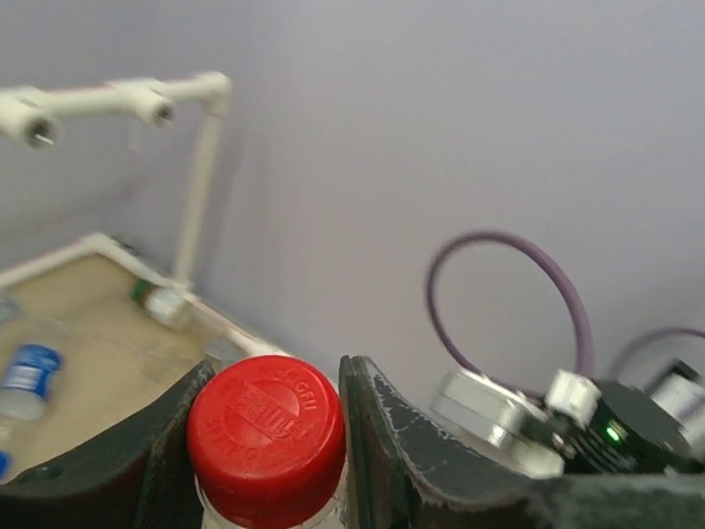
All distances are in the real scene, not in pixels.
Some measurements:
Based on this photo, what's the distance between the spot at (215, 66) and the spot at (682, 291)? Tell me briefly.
Around 0.68 metres.

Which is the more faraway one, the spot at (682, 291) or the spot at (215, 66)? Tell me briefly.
The farther one is the spot at (215, 66).

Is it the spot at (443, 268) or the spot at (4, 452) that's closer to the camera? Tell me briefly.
The spot at (4, 452), it seems.

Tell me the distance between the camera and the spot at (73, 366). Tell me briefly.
Roughly 0.71 metres from the viewpoint.

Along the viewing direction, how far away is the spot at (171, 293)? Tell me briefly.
Somewhere near 0.82 metres.

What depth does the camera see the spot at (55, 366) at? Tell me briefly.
Maybe 0.65 metres.

